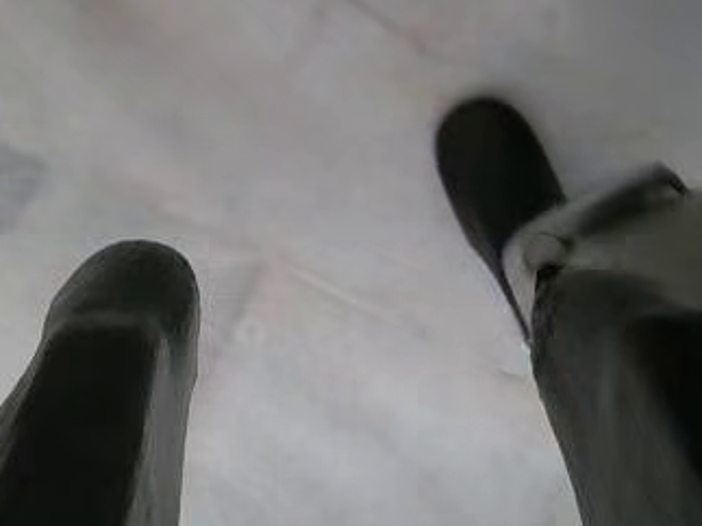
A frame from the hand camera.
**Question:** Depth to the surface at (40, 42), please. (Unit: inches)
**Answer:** 24.4 in

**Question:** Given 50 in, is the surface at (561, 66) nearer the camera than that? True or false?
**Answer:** true

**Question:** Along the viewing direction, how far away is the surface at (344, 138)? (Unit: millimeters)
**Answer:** 621 mm

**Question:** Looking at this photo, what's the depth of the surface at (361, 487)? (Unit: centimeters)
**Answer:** 68.8 cm

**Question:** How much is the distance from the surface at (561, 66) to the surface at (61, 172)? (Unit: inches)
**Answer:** 14.6 in

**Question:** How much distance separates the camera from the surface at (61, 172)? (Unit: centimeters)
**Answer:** 64.3 cm

